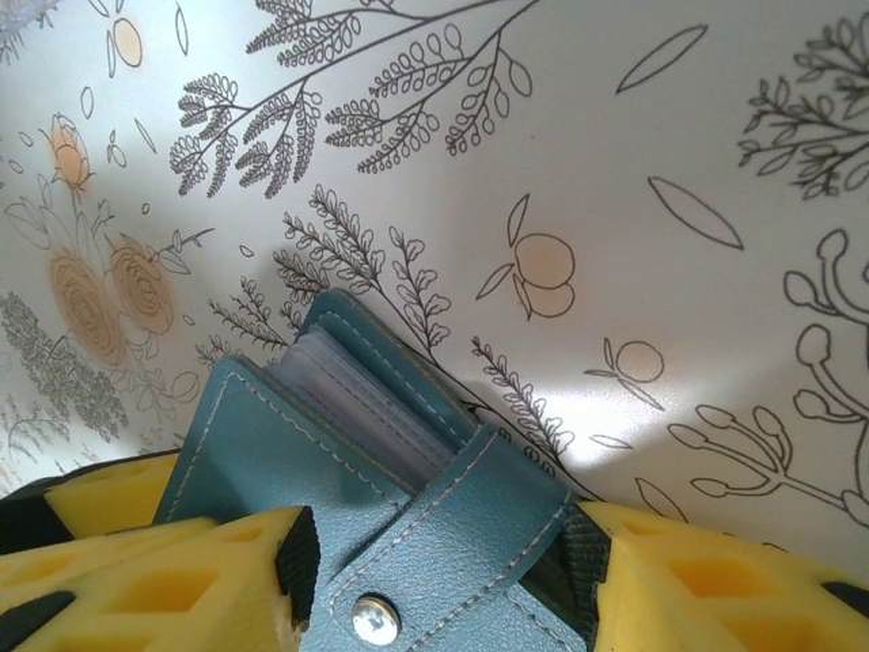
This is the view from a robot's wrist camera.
Input: Tell me if the snap button near (375, 618) is on the right or left side of the gripper as shown in the photo.
Output: left
Input: Looking at the photo, should the gripper move up or down to increase its distance from the snap button near (375, 618)?
Output: up
